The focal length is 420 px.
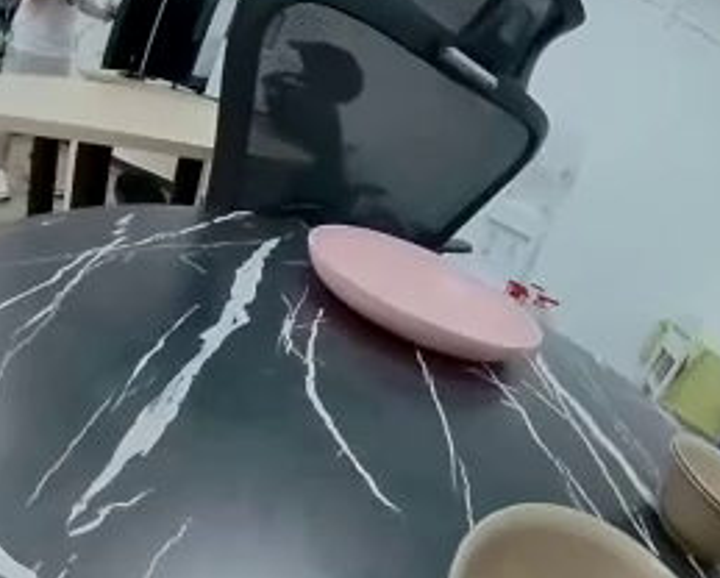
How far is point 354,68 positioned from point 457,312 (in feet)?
1.054

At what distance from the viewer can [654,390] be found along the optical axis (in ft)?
5.159

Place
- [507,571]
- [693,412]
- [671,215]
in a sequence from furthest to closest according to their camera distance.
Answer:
[671,215], [693,412], [507,571]

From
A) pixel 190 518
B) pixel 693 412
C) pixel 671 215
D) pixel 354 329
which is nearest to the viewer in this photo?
pixel 190 518

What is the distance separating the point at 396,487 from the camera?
186 mm

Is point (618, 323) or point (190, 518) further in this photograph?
point (618, 323)

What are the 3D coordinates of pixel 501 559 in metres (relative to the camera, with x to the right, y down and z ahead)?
(0.046, 0.094, 0.119)

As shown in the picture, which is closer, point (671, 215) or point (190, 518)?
point (190, 518)

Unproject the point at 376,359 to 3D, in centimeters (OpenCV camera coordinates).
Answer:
(1.1, 5.0, 30.1)

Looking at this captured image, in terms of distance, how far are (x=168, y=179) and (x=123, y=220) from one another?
489 millimetres

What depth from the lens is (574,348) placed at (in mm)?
544

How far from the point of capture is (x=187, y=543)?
131mm

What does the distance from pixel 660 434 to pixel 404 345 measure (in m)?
0.315

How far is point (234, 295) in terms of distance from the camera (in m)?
0.324

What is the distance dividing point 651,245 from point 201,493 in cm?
231.2

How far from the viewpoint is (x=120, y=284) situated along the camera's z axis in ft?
0.943

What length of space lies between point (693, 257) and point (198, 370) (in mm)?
2355

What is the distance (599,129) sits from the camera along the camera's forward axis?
1.911 m

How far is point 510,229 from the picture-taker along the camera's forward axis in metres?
1.951

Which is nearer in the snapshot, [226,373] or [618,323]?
[226,373]

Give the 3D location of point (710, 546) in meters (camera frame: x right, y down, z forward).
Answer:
(0.224, 0.157, 0.173)

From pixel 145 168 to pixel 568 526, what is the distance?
3.076ft

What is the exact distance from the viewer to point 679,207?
178.1 centimetres
